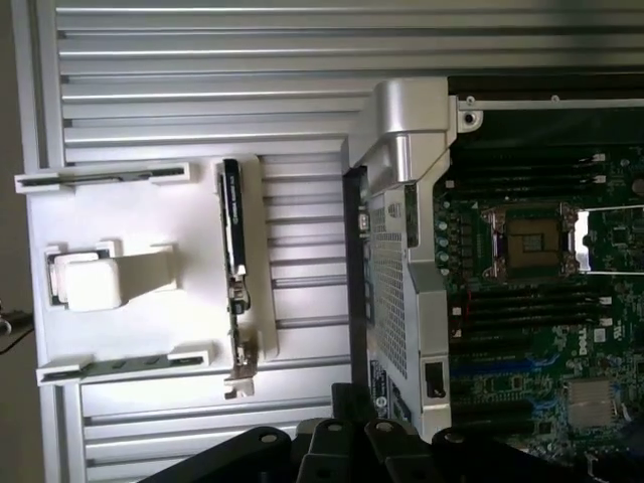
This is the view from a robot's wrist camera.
will need to grip the CPU socket at <533, 236>, how wide is it
[A] 4.6 centimeters [B] 8.0 centimeters
Answer:
B
depth from camera for the CPU socket at <533, 236>
[A] 38.0 centimeters [B] 20.1 centimeters
Answer:
A
